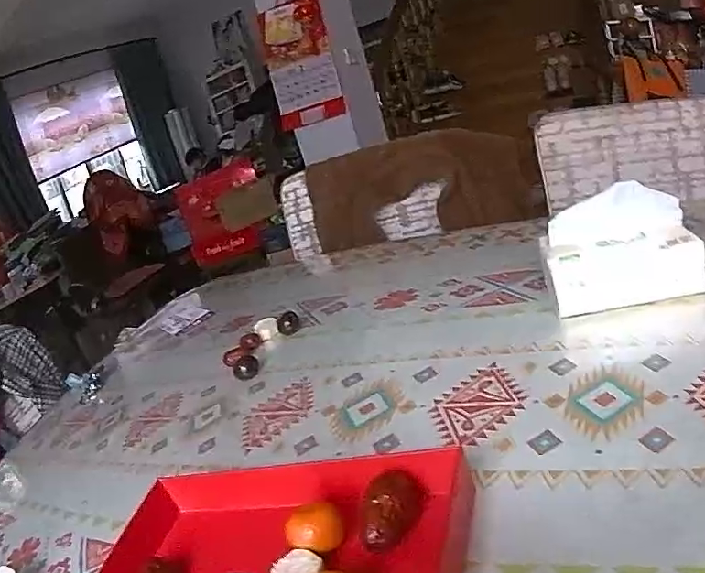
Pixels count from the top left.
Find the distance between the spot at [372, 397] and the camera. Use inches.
Roughly 18.0 in.
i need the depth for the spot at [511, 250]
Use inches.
Roughly 26.6 in.
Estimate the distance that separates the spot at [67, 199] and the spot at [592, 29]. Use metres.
Roughly 5.235 m.
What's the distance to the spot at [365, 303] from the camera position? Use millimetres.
Roughly 664 mm.
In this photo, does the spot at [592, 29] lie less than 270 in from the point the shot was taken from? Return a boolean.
True
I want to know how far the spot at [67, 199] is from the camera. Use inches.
Roughly 221.1 in.
